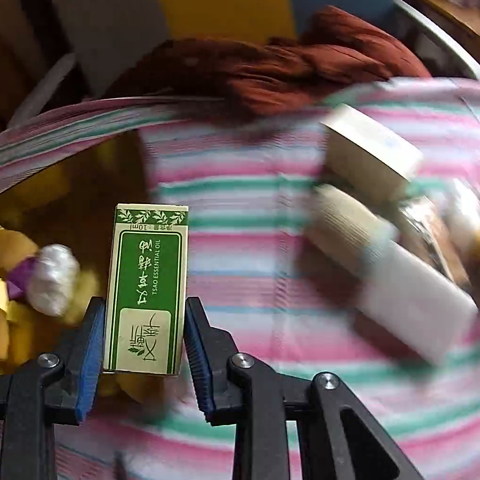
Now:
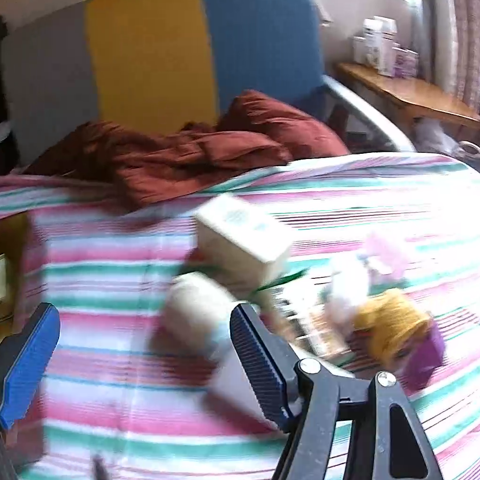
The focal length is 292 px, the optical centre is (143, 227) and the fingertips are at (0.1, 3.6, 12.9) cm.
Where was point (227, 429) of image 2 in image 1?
[377, 354]
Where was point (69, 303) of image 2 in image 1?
[199, 224]
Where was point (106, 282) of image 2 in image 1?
[236, 199]
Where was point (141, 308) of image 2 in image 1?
[280, 225]
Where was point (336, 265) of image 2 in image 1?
[451, 189]
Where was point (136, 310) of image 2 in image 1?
[275, 227]
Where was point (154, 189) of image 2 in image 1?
[269, 100]
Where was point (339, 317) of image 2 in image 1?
[460, 243]
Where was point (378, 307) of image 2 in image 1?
out of view
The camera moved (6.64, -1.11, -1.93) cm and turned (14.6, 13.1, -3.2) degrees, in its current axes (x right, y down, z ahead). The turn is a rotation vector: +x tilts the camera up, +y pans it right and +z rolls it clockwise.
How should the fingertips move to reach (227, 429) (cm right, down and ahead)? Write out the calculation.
In image 1: (377, 354)
Lens distortion: too large to triangulate
Depth ≈ 17.6 cm
Right of the camera ≈ 6.4 cm
Down from the camera ≈ 15.4 cm
From the fingertips = (right, down, depth) − fingertips = (6.4, 15.4, 17.6) − (0.1, 3.6, 12.9) = (6.3, 11.8, 4.7) cm
If I closed now, would that point be between the fingertips? no
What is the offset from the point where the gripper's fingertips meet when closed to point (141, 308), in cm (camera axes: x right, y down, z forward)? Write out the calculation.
In image 1: (280, 225)
Lens distortion: too large to triangulate
Depth ≈ 27.7 cm
Right of the camera ≈ -0.3 cm
Down from the camera ≈ 8.0 cm
From the fingertips = (right, down, depth) − fingertips = (-0.3, 8.0, 27.7) − (0.1, 3.6, 12.9) = (-0.4, 4.4, 14.8) cm
If I closed now, would that point be between the fingertips? no
